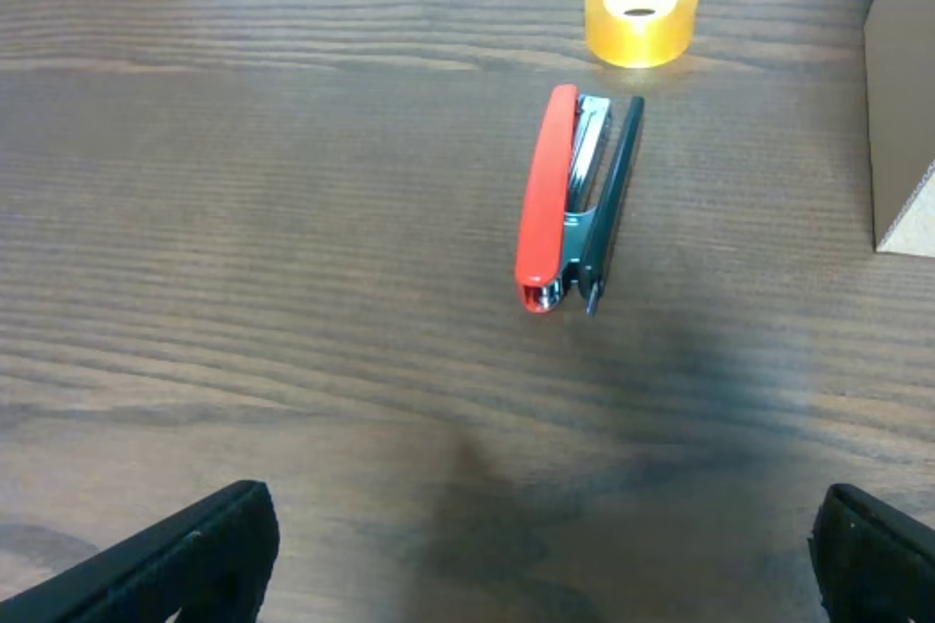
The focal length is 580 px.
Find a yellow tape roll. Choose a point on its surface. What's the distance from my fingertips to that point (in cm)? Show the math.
Where the fingertips would meet: pixel (533, 515), depth ≈ 9.5 cm
Yellow tape roll: pixel (639, 16), depth ≈ 25.5 cm
Forward = object depth − fingertip depth = 25.5 − 9.5 = 16.0 cm
Right of the fingertips ≈ 4.5 cm
Down from the fingertips ≈ -16.4 cm
Straight-line distance = √(forward² + right² + down²) = √(16.0² + 4.5² + (-16.4)²) = 23.3 cm
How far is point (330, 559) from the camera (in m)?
0.177
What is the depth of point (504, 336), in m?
0.210
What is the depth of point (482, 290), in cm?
22.0
